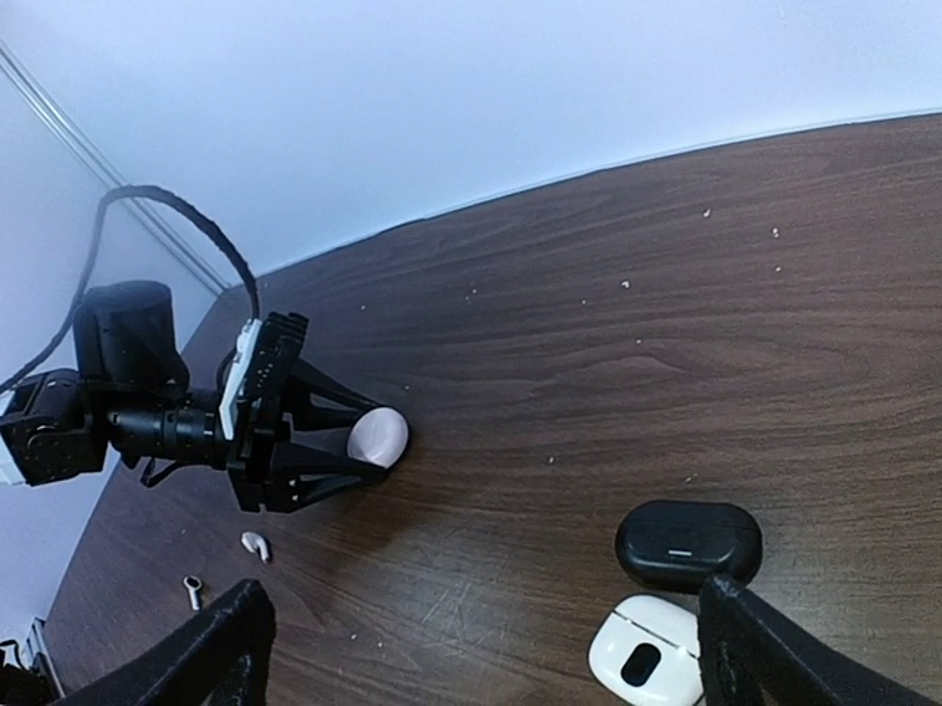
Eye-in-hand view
**What's the lateral misalignment of the black case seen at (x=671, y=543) relative to the jaws?
(a) 0.080 meters to the right
(b) 0.080 meters to the left**
a

**Estimate how much forward motion is left before the fingertips come level with the black case.
(a) 0.299 meters
(b) 0.079 meters
(c) 0.154 meters**
b

